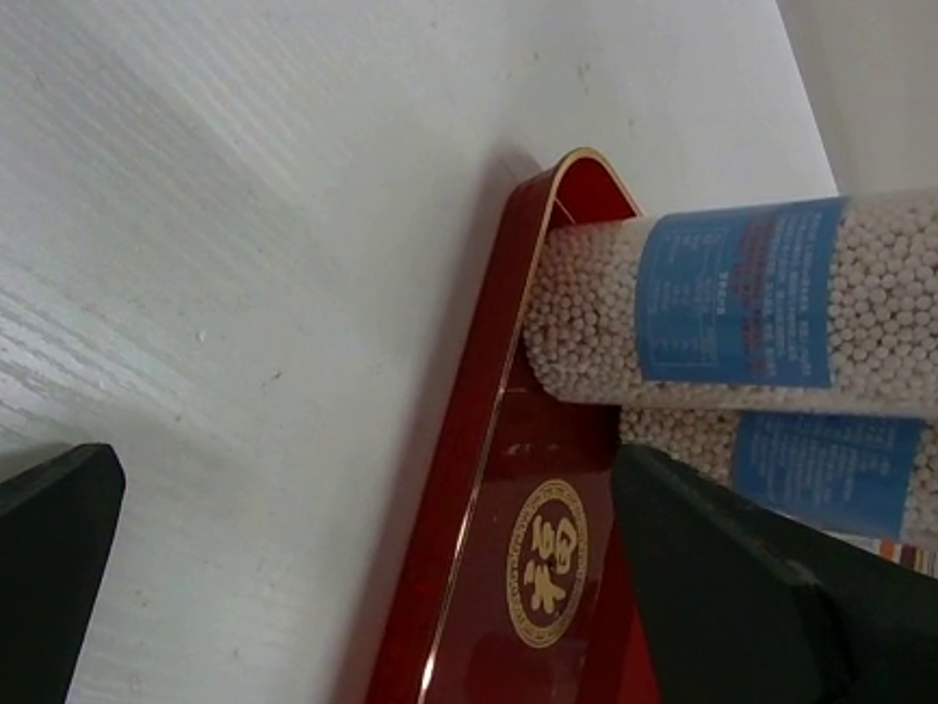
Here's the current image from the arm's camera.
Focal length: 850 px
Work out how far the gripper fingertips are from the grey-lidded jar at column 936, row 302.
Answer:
14.3 cm.
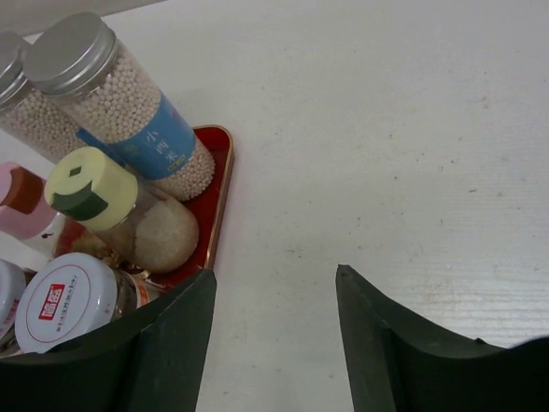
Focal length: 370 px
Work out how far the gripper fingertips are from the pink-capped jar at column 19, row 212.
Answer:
20.5 cm.
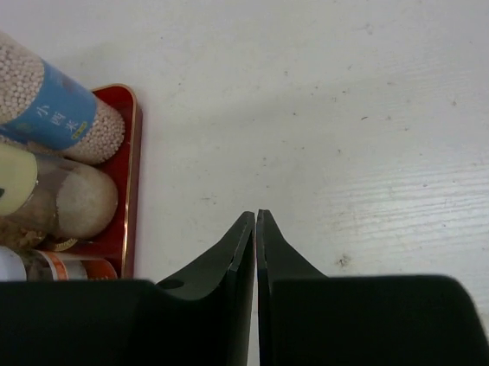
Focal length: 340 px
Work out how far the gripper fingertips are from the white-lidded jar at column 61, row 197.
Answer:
17.8 cm.
